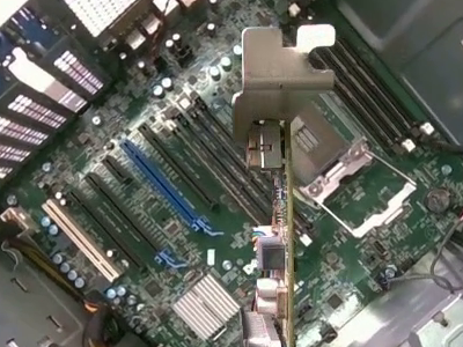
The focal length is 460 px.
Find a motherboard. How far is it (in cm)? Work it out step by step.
Position in the image: (220, 302)
Opposite edges: (115, 54), (362, 308)
Size in pixels = sqrt((362 - 115)^2 + (308 - 54)^2) = 354 px
Physical size: about 29.9 cm
Depth = focal length * physical size / size in pixels = 460 * 29.9 / 354 = 38.9 cm
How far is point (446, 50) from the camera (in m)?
0.306
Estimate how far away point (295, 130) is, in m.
0.385
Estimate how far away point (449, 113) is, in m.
0.360
